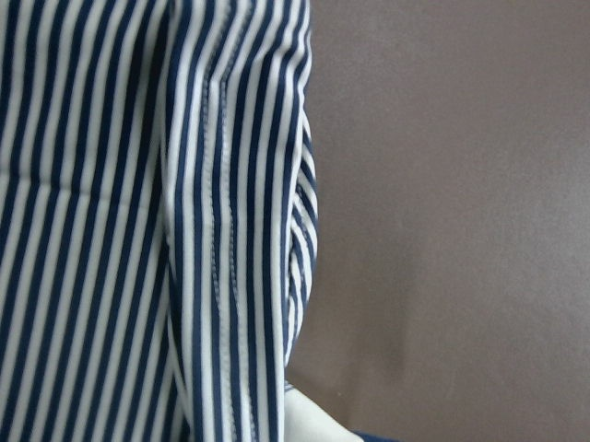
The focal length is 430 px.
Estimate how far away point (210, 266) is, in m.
0.143
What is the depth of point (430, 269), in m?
0.182
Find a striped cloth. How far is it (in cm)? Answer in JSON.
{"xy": [159, 204], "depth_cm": 14.3}
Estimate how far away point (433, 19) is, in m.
0.183
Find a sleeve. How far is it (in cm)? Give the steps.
Pixel: (241, 204)
Opposite edges: (164, 223), (317, 218)
Span in the image = sqrt((317 - 164)^2 + (223 - 218)^2) = 153 px
Actual span ≈ 5.5 cm
Depth = focal length * actual span / span in the image = 430 * 5.5 / 153 = 15.5 cm
